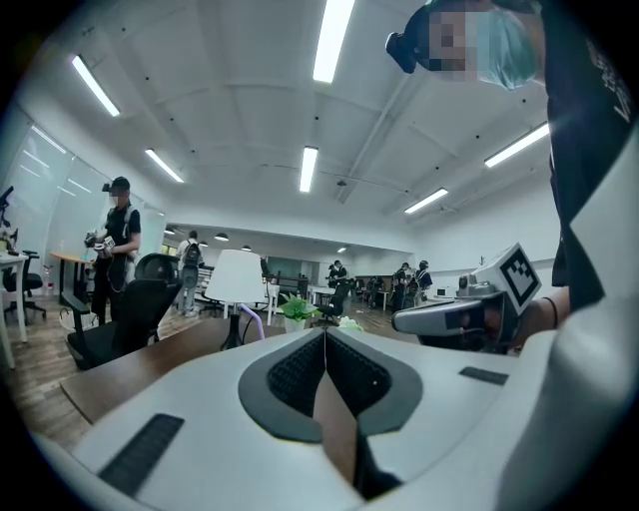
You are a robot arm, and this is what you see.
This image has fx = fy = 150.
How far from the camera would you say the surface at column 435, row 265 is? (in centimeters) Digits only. 386.8
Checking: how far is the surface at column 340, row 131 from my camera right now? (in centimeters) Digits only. 229.5
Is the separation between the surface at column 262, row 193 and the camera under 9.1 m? Yes.
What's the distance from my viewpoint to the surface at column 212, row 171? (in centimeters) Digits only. 343.0
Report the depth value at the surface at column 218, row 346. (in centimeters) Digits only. 46.5
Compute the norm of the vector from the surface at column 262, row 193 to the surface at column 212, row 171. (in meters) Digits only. 1.640
